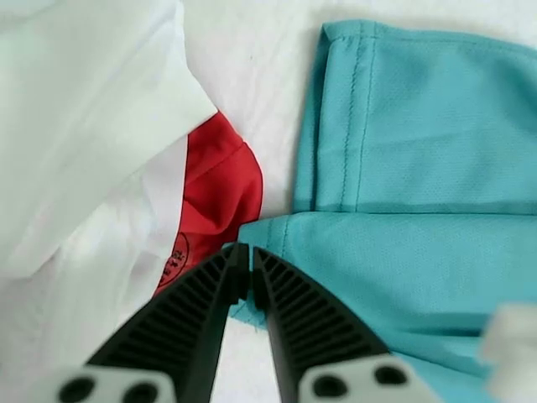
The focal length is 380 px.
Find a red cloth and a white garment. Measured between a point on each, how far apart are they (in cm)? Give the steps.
Red cloth: at (222, 176), depth: about 15.4 cm
White garment: at (99, 90), depth: about 12.5 cm
Gap across the image: about 4.5 cm
Depth gap = 15.4 - 12.5 = 2.9 cm
Straight-line distance = sqrt(gap across the image^2 + depth gap^2) = sqrt(4.5^2 + 2.9^2) = 5.4 cm
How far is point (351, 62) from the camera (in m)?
0.159
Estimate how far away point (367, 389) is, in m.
0.072
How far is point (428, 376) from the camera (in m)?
0.181
